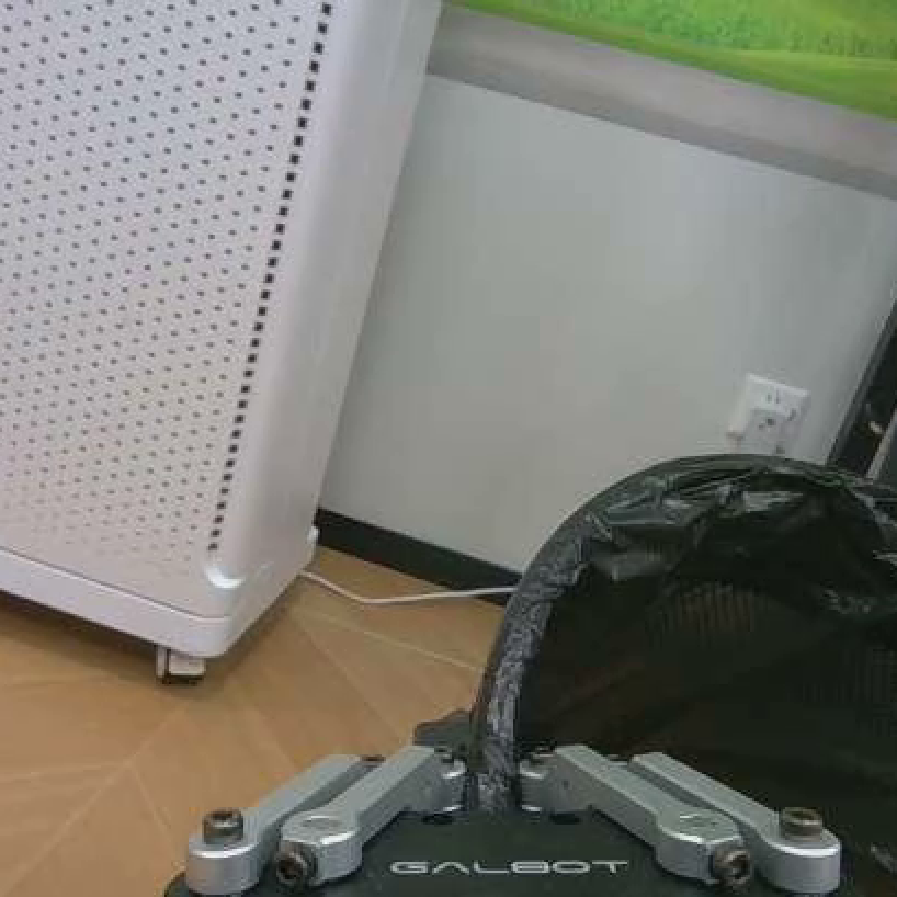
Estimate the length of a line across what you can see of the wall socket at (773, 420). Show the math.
Physical span ≈ 8.9 cm
Edges: (735, 408), (797, 428)
Apparent span = √((797 - 735)² + (428 - 408)²) = 65 px
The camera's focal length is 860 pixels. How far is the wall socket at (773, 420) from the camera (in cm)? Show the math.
Distance = focal length × physical span / apparent span = 860 × 8.9 / 65 = 117.8 cm
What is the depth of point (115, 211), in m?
0.729
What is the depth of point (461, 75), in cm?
113.7
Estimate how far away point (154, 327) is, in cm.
75.2
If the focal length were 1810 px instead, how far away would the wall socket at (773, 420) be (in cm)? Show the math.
Distance = focal length × physical span / apparent span = 1810 × 8.9 / 65 = 247.8 cm
